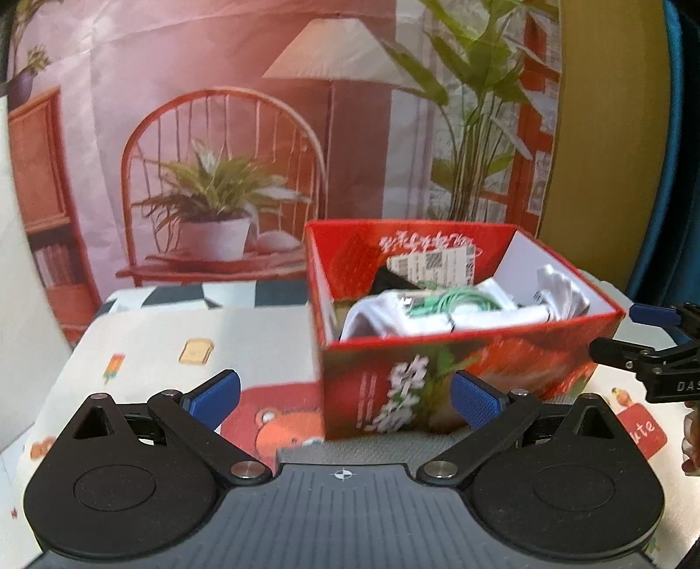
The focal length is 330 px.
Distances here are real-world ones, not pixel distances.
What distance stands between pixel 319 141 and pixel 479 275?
34.2 cm

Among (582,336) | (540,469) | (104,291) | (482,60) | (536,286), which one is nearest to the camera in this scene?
(540,469)

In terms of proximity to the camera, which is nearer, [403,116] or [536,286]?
[536,286]

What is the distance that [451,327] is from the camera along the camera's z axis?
0.250 meters

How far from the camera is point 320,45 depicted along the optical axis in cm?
41.5

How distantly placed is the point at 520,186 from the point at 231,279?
638 mm

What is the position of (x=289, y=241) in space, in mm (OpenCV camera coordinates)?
(-106, -99, 607)

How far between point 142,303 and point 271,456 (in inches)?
13.24

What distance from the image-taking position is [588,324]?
22.0 cm

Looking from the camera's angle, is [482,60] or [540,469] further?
[482,60]

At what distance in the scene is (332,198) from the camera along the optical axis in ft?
1.875

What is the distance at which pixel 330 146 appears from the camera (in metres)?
0.519

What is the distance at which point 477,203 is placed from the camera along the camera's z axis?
60.4cm

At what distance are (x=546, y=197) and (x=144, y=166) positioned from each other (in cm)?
82.7

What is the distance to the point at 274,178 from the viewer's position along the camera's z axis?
1.757 ft

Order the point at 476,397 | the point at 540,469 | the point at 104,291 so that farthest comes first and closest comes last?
the point at 104,291 → the point at 476,397 → the point at 540,469

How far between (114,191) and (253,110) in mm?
311

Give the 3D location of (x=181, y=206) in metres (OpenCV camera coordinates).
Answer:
(-0.304, -0.160, 0.532)

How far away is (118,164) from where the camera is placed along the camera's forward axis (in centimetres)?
45.7

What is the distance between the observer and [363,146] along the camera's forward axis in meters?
0.526

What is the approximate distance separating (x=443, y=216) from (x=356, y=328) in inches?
18.01

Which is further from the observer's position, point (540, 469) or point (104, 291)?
point (104, 291)

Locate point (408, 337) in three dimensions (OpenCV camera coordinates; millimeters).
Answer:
(39, 28, 198)
